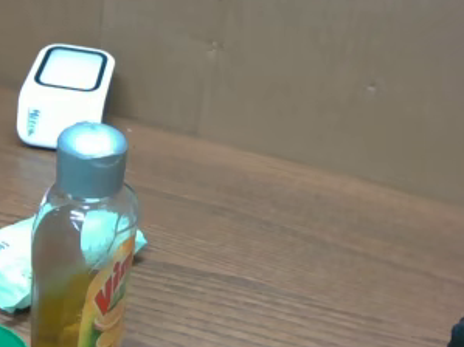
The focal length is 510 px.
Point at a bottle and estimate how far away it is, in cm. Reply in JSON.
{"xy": [86, 217], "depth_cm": 22.4}
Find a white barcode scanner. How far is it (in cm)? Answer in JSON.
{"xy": [69, 78], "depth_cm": 56.4}
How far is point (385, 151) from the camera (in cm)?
60.3
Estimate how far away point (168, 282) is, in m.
0.390
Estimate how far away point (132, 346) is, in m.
0.327
